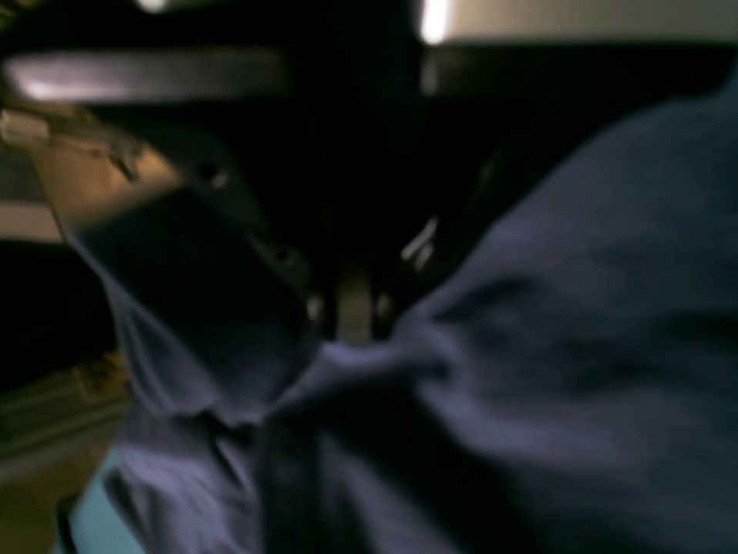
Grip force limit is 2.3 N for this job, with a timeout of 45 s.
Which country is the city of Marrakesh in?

Morocco

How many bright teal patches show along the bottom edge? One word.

One

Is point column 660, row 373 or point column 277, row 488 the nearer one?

Pretty sure it's point column 660, row 373.

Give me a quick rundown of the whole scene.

Dim, blurry close-up dominated by creased dark bluish material. Dark mechanical-looking parts with shiny metallic edges sit across the top and centre. The left side shows a cluttered background with brownish and yellowish tones.

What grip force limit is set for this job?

2.3 N

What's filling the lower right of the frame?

It's a bunched-up piece of dark bluish-grey fabric.

